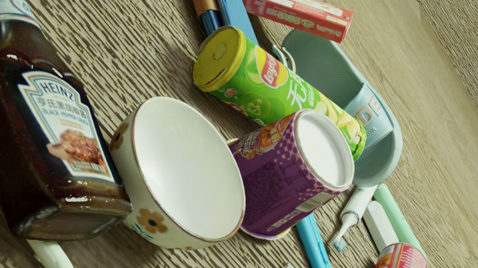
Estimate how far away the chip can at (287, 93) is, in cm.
61.2
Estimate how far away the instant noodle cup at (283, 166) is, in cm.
52.4
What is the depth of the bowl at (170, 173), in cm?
40.3
